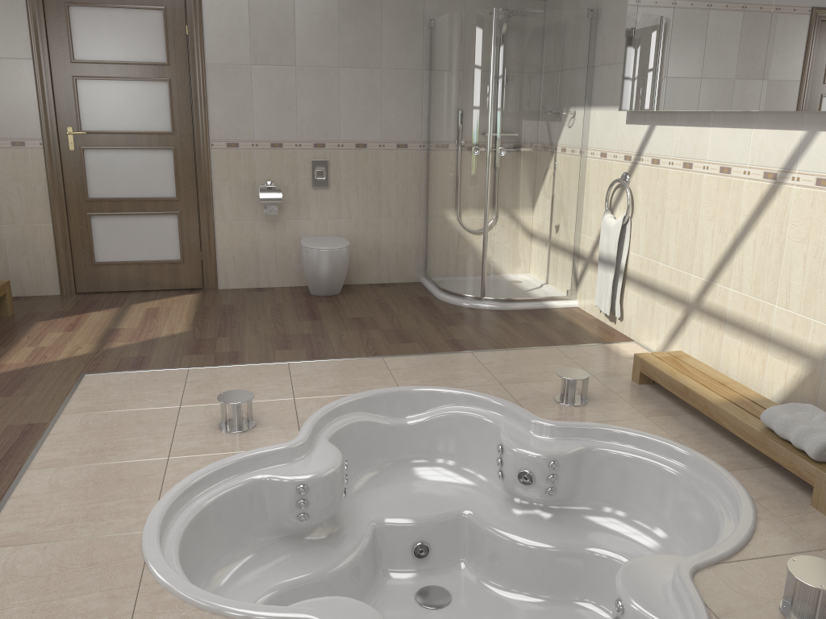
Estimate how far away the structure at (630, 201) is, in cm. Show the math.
Opposite edges: (627, 172), (627, 219)
Real size ≈ 28.1 cm
Apparent size = 219 - 172 = 47 px
Focal length ≈ 720 px
Distance = focal length · real size / apparent size = 720 · 28.1 / 47 = 430.5 cm
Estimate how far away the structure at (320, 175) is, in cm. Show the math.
Opposite edges: (320, 160), (319, 188)
Real size ≈ 20.4 cm
Apparent size = √((320 - 319)² + (188 - 160)²) = 28 px
Distance = focal length · real size / apparent size = 720 · 20.4 / 28 = 524.6 cm
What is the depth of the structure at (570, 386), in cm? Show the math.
Opposite edges: (572, 367), (572, 406)
Real size ≈ 17.6 cm
Apparent size = 406 - 367 = 39 px
Distance = focal length · real size / apparent size = 720 · 17.6 / 39 = 324.9 cm
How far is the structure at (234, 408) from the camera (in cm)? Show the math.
Opposite edges: (236, 389), (236, 432)
Real size ≈ 17.9 cm
Apparent size = 432 - 389 = 43 px
Distance = focal length · real size / apparent size = 720 · 17.9 / 43 = 299.7 cm
